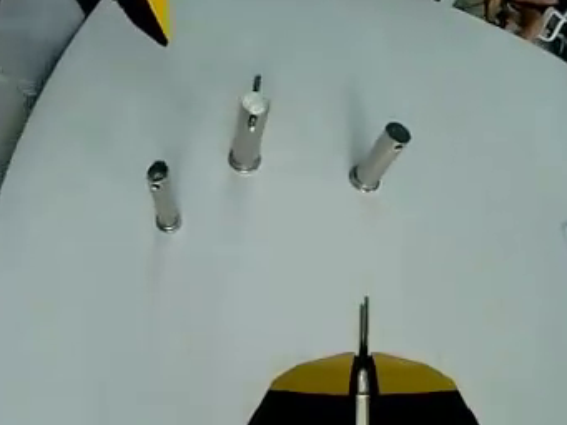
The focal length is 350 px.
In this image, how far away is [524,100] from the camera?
420 mm

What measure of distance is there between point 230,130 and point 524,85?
1.556 ft

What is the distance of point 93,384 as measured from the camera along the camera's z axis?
0.585ft

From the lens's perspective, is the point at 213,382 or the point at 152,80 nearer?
the point at 213,382

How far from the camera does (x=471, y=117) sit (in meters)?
0.363

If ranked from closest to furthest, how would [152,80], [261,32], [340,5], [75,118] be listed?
1. [75,118]
2. [152,80]
3. [261,32]
4. [340,5]

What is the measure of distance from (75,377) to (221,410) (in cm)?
9.6

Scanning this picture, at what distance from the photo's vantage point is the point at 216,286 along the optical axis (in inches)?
8.84

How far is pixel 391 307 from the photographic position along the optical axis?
0.240m

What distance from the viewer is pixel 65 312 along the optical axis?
0.194m

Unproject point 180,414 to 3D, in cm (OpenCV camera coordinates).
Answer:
(-6.7, 12.1, 18.3)

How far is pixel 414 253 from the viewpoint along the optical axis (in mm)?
264

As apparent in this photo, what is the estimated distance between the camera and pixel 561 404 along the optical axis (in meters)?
0.217

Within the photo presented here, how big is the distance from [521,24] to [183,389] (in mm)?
2325

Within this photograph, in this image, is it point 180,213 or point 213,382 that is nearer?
point 213,382

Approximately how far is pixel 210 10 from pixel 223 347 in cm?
34.9

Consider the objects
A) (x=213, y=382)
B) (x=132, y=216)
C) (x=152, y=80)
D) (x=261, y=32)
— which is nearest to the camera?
(x=213, y=382)

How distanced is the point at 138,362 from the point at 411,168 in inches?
10.65

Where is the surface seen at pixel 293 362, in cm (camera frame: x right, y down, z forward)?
(0.4, 9.6, 21.1)

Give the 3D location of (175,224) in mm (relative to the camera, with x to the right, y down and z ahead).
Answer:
(-74, 9, 234)

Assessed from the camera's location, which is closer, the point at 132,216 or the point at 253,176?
the point at 132,216

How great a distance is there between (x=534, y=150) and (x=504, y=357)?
0.285m

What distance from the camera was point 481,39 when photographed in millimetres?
478
